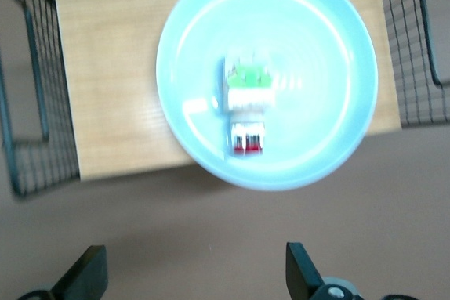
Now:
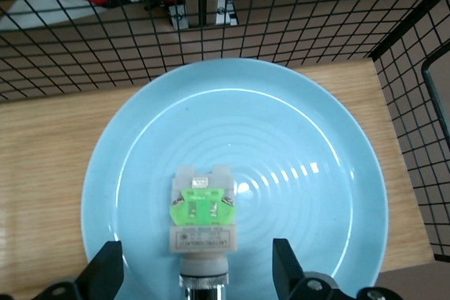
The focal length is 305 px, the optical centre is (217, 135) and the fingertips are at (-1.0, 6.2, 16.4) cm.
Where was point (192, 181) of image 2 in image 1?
[240, 59]
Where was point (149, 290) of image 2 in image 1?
[208, 140]
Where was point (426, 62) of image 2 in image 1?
out of view
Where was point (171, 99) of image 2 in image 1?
out of view
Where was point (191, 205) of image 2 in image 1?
[242, 74]
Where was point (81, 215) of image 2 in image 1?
[158, 83]
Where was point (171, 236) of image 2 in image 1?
[228, 96]
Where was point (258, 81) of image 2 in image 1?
out of view
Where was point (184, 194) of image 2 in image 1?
[236, 66]
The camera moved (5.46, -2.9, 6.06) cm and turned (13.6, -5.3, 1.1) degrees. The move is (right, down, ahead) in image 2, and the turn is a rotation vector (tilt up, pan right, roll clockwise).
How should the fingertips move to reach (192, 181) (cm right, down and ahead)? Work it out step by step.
Same point in image 1: (240, 59)
Lens distortion: small
Corrected for the turn = (240, 59) rotated by (-13.6, 5.3, -1.1) degrees = (267, 132)
Parallax in x = 267 − 192 = 75 px
Pixels from centre = 267 − 217 = 50 px
Depth = (focal length × move right − pixels from centre × move ahead) / parallax = (305 × 5.46 − 50 × 6.06) / 75 = (1665.3 − 303) / 75 = 1362.3 / 75 = 18.2 cm
Right of the camera = (x − centre x) × depth / focal length = (192 − 217) × 18.2 / 305 = -1.5 cm
Down from the camera = (y − centre y) × depth / focal length = (181 − 135) × 18.2 / 305 = 2.7 cm
Offset = (right, down, depth) − fingertips = (-1.5, 2.7, 18.2) − (-1.0, 6.2, 16.4) = (-0.5, -3.5, 1.8) cm
Between the fingers? no
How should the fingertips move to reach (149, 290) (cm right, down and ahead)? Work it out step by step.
Same point in image 1: (208, 140)
Lens distortion: small
Corrected for the turn = (208, 140) rotated by (-13.6, 5.3, -1.1) degrees = (237, 214)
Parallax in x = 237 − 149 = 88 px
Pixels from centre = 237 − 217 = 20 px
Depth = (focal length × move right − pixels from centre × move ahead) / parallax = (305 × 5.46 − 20 × 6.06) / 88 = (1665.3 − 121.2) / 88 = 1544.1 / 88 = 17.5 cm
Right of the camera = (x − centre x) × depth / focal length = (149 − 217) × 17.5 / 305 = -3.9 cm
Down from the camera = (y − centre y) × depth / focal length = (290 − 135) × 17.5 / 305 = 8.9 cm
Offset = (right, down, depth) − fingertips = (-3.9, 8.9, 17.5) − (-1.0, 6.2, 16.4) = (-2.9, 2.7, 1.1) cm
Between the fingers? no
